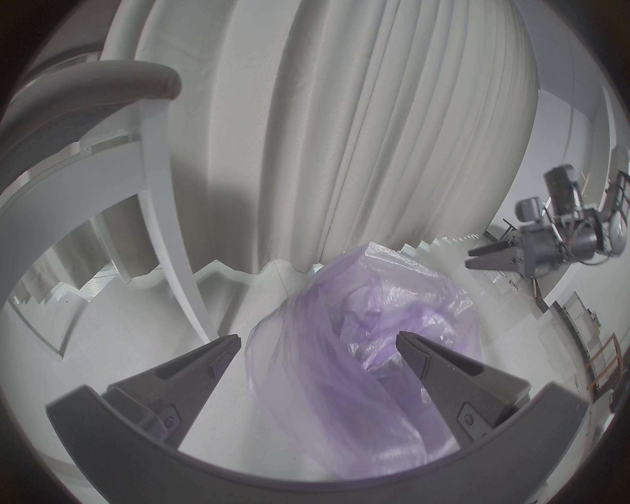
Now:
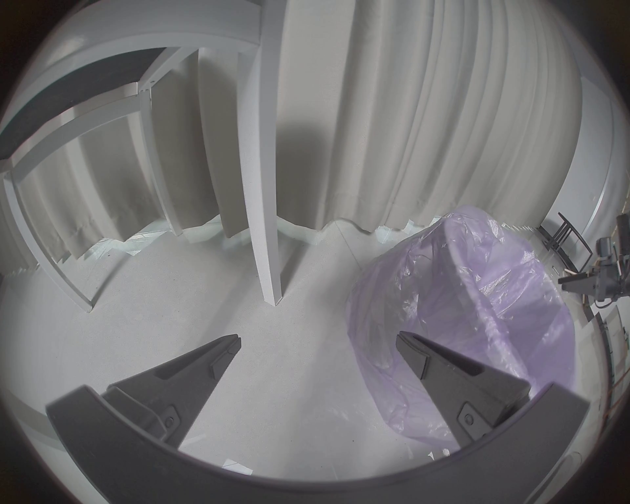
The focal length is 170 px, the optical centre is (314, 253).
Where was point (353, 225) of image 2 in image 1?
[290, 265]
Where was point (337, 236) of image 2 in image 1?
[275, 277]
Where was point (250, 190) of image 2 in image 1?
[174, 284]
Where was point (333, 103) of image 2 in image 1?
[256, 165]
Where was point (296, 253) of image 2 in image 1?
[237, 297]
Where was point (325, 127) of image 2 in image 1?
[250, 187]
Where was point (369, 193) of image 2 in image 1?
[300, 239]
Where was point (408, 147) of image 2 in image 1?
[334, 196]
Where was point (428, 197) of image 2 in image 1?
[361, 232]
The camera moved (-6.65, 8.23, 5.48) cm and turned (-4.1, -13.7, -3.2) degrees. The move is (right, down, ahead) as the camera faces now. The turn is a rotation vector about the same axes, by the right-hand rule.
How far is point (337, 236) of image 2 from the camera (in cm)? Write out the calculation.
In image 1: (275, 277)
Lens distortion: small
Without the rotation = (275, 277) rotated by (4.1, 13.7, 3.2) degrees = (316, 263)
Shift in y = 263 − 236 = 27 px
Pixels from centre = 263 − 253 = 10 px
Depth = (focal length × move down − pixels from centre × move ahead) / shift = (170 × 8.23 − 10 × 5.48) / 27 = (1399.1 − 54.8) / 27 = 1344.3 / 27 = 49.8 cm
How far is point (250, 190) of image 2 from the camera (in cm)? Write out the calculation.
In image 1: (174, 284)
Lens distortion: too large to triangulate
Depth by eye ≈ 16.2 cm
